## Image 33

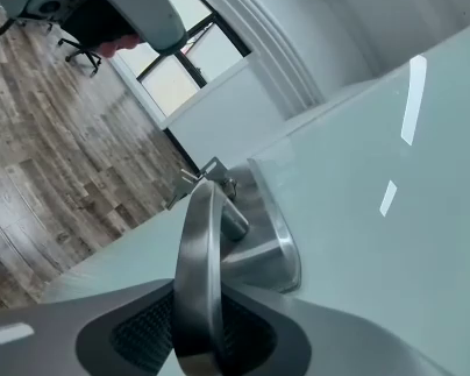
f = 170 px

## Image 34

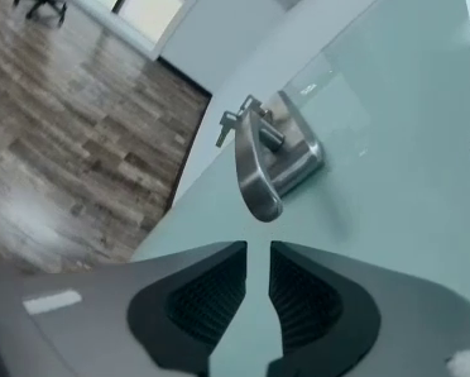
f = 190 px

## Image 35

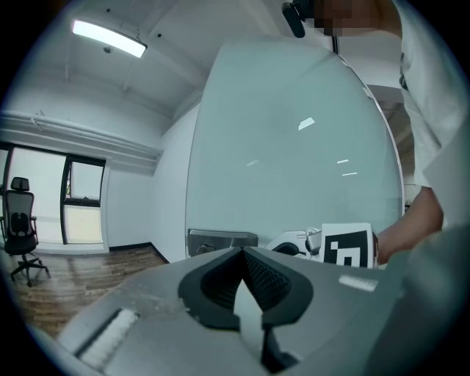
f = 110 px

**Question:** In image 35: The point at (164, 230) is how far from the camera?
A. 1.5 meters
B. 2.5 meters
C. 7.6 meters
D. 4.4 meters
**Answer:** A

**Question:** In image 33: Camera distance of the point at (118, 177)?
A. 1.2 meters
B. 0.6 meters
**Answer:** A

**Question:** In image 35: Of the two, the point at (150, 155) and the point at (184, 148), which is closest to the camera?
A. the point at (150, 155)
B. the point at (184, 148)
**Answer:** B

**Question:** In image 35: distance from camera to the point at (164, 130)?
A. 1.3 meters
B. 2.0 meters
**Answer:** B

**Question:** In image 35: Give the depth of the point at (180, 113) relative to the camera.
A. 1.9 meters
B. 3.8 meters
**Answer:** A

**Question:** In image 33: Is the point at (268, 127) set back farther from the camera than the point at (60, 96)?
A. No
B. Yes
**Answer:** B

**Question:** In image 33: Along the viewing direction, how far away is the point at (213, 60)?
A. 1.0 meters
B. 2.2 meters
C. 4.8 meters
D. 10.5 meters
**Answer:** B

